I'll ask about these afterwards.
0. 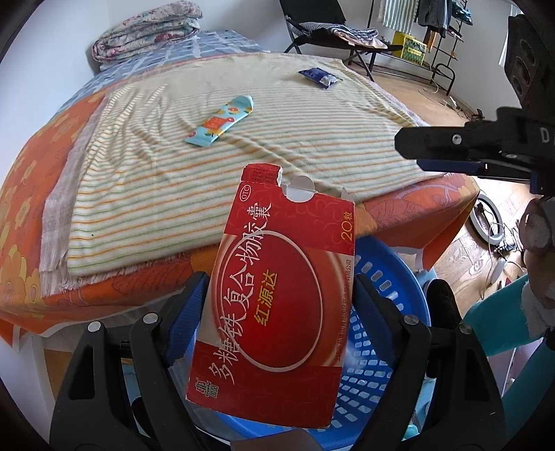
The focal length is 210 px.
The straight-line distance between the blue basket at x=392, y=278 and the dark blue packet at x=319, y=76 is 357 mm.
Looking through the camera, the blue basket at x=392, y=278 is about 224 mm away.
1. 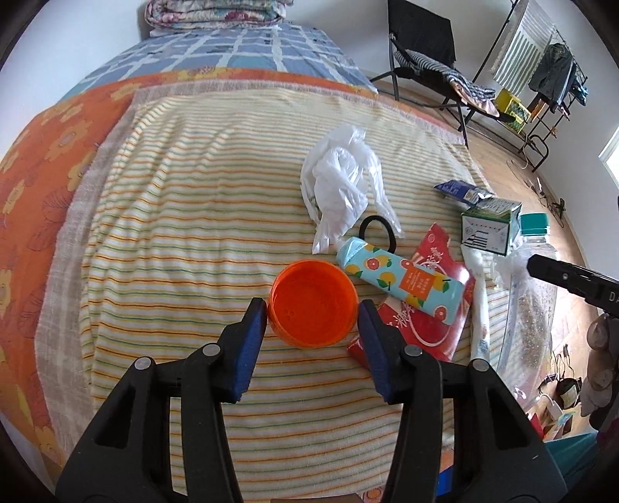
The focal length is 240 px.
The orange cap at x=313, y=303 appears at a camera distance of 122 mm.
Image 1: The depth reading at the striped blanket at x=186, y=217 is 172 mm.
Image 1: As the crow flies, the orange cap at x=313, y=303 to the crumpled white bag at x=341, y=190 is 81 mm.
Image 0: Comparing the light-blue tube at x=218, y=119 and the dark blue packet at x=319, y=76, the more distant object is the dark blue packet.
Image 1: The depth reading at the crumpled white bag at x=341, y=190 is 161 mm.
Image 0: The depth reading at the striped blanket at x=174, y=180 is 179 mm.
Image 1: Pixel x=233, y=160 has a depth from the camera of 214 mm.
